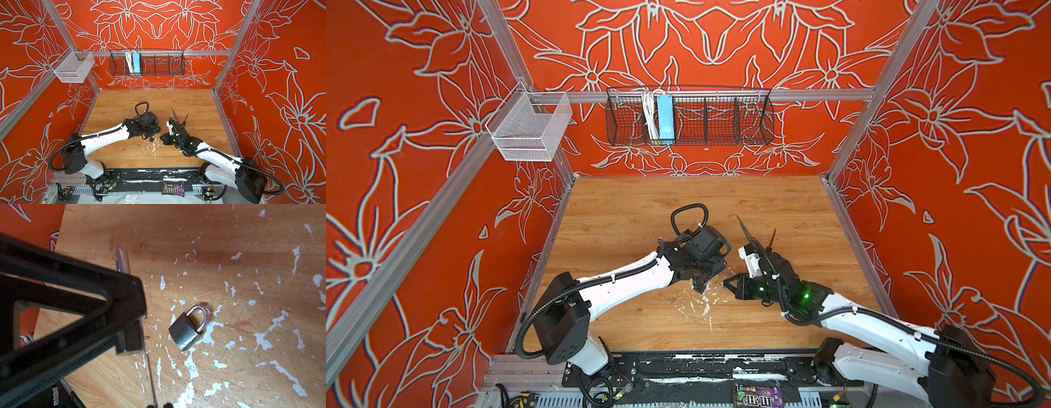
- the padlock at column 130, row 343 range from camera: 73 mm
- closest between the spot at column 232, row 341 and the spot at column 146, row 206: the spot at column 232, row 341
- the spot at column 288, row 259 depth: 169 mm
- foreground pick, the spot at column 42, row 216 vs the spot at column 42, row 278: the spot at column 42, row 278
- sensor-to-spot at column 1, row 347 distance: 87 mm
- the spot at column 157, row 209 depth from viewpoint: 297 mm
